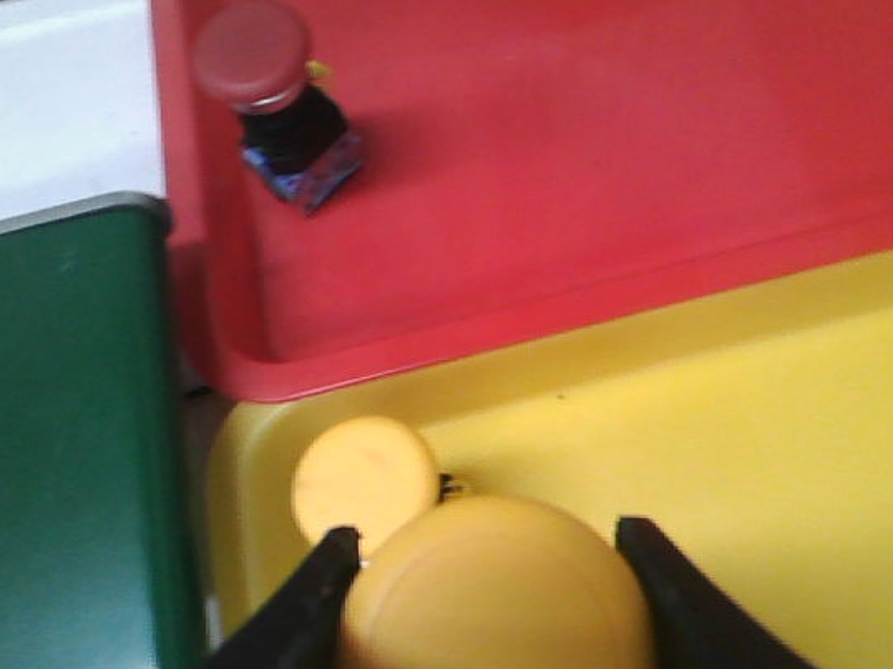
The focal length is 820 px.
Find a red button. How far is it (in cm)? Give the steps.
Location: (251, 50)
Edges: (195, 68), (307, 34)
Apparent size = √((307 - 195)² + (68 - 34)²) = 117 px
Actual size ≈ 3.8 cm
Distance from the camera = focal length · actual size / apparent size = 820 · 3.8 / 117 = 26.6 cm
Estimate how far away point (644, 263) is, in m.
0.315
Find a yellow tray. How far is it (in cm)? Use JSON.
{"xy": [815, 424], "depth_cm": 29.2}
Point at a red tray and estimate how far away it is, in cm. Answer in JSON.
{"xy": [613, 150], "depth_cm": 33.6}
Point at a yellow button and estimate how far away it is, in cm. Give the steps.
Location: (495, 646)
Edges: (341, 638), (651, 638)
Apparent size = 651 - 341 = 310 px
Actual size ≈ 3.5 cm
Distance from the camera = focal length · actual size / apparent size = 820 · 3.5 / 310 = 9.3 cm
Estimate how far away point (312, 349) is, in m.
0.308
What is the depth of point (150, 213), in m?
0.259
